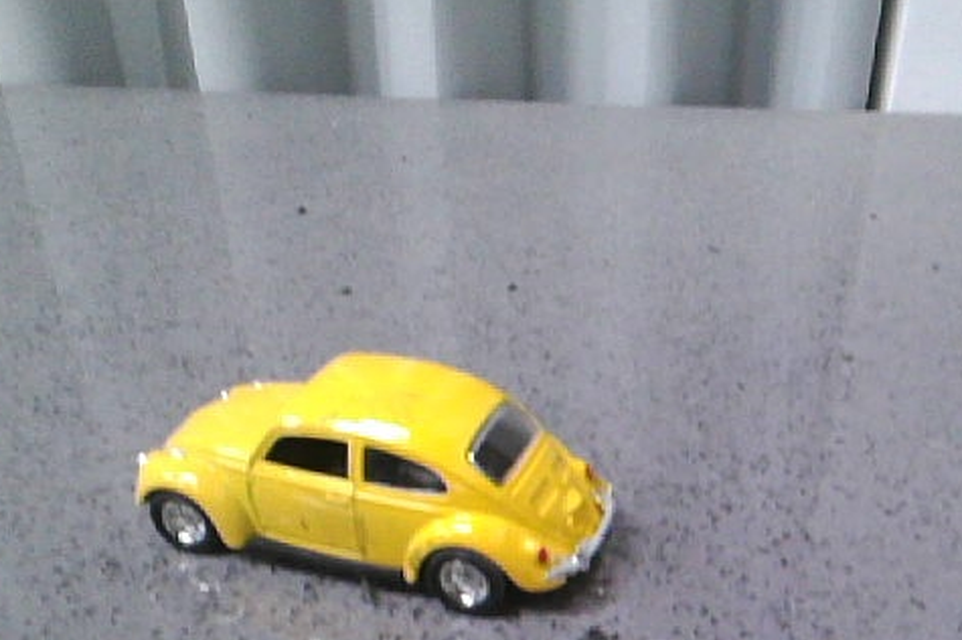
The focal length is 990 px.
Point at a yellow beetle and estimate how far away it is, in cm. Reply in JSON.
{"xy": [395, 462], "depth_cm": 21.1}
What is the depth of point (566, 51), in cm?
62.8
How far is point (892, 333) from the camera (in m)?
0.35
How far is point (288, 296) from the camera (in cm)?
35.9
